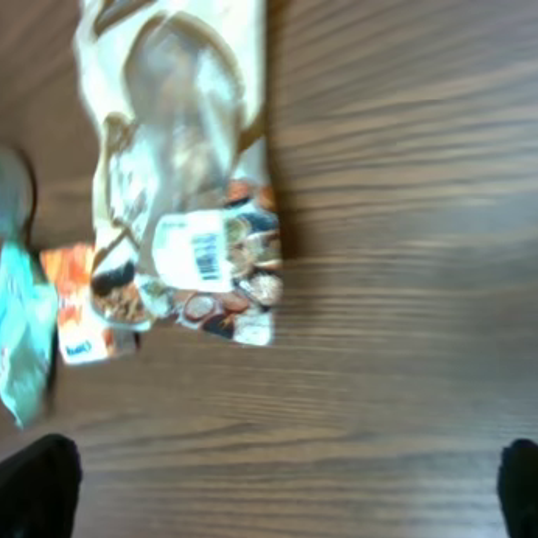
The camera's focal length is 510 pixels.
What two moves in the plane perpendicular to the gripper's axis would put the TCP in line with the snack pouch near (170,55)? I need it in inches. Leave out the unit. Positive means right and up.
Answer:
[-2.3, 2.7]
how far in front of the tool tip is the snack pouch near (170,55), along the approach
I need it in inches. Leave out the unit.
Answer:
7.1
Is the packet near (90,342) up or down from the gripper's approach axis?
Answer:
down
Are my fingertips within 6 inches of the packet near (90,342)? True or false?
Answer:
false
